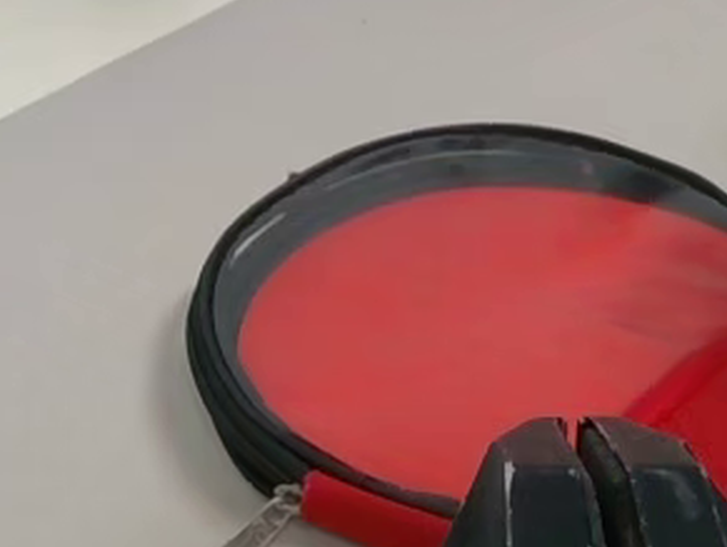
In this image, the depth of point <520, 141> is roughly 349mm.
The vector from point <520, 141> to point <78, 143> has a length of 189mm.
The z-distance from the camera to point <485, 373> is 267mm.
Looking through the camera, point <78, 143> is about 429mm away.
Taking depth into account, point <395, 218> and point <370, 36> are 182mm apart.
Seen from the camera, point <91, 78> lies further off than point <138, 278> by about 144mm.
